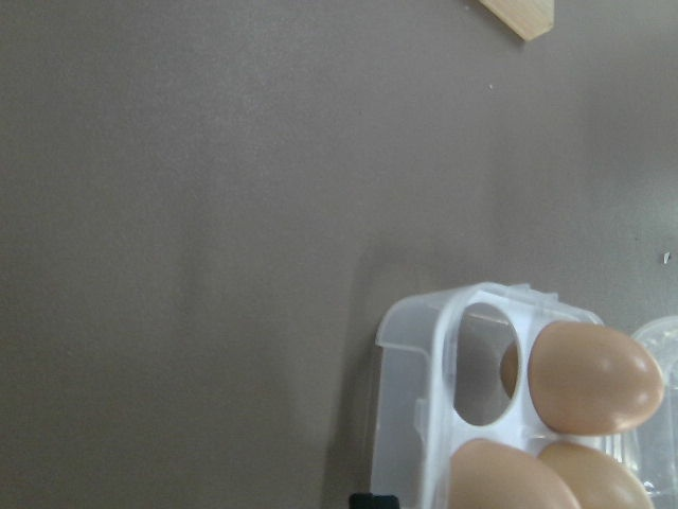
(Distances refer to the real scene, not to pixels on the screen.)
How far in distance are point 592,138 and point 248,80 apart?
9.60 inches

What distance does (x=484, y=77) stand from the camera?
0.248m

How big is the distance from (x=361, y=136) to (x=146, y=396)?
0.392 feet

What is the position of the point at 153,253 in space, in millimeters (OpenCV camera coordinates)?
(-52, -1, 137)

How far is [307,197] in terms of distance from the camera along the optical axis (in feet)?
0.564

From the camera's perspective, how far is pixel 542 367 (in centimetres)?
17.9

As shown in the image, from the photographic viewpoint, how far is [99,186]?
5.16 inches

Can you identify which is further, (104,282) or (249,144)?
(249,144)

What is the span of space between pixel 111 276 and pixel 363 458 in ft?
0.340

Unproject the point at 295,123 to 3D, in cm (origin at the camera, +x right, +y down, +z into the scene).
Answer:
(-1.6, -4.7, 17.3)

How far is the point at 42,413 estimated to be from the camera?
11.7 cm

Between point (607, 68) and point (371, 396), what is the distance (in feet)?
0.988

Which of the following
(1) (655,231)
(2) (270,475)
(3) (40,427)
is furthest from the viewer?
(1) (655,231)

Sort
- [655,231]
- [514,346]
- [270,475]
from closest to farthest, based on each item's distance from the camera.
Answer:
[270,475] → [514,346] → [655,231]

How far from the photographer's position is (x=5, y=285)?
11.6 centimetres

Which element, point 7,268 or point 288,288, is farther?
point 288,288

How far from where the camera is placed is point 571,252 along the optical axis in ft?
0.914

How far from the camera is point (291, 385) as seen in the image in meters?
0.159

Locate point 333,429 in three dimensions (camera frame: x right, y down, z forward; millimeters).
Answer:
(-2, 58, 166)

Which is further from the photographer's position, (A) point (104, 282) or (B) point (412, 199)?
(B) point (412, 199)

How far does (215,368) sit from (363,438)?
6.2 centimetres

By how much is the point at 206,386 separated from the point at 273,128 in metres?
0.086

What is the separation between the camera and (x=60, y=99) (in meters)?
0.128
